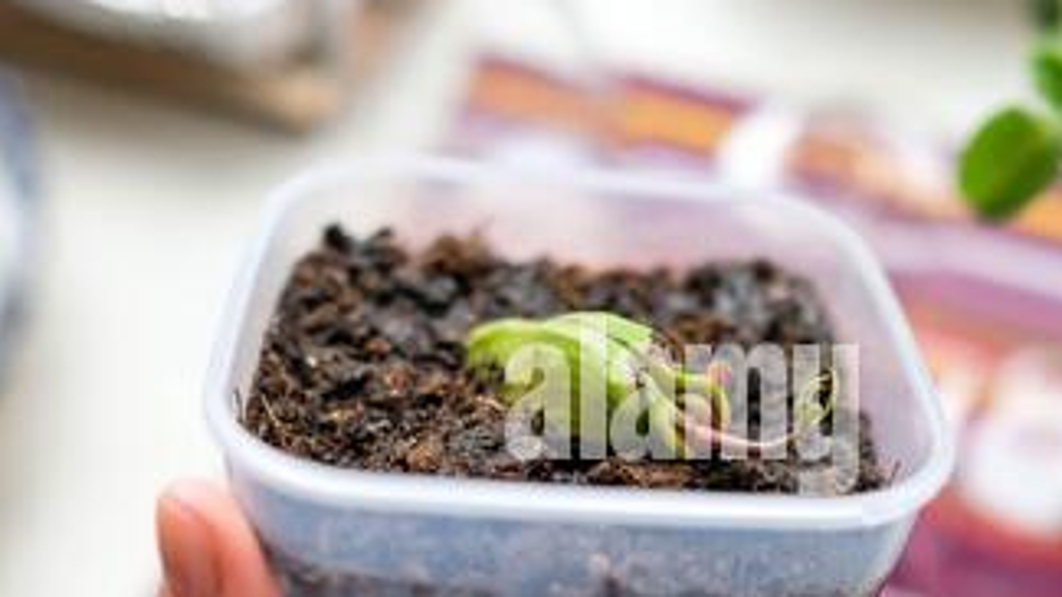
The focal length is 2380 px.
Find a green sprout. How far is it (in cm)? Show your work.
Pixel: (624, 382)
Edge pixels: (467, 339), (817, 424)
Size in the image = sqrt((817 - 467)^2 + (424 - 339)^2) = 360 px
Actual size: about 5.7 cm
Depth = focal length * actual size / size in the image = 2380 * 5.7 / 360 = 37.7 cm
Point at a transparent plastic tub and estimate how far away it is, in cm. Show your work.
Pixel: (575, 549)
Edge pixels: (227, 457), (922, 503)
Size in the image = sqrt((922 - 227)^2 + (503 - 457)^2) = 697 px
Actual size: about 11.1 cm
Depth = focal length * actual size / size in the image = 2380 * 11.1 / 697 = 37.9 cm
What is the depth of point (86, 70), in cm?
79.5
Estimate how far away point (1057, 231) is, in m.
0.75
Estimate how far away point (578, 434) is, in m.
0.38
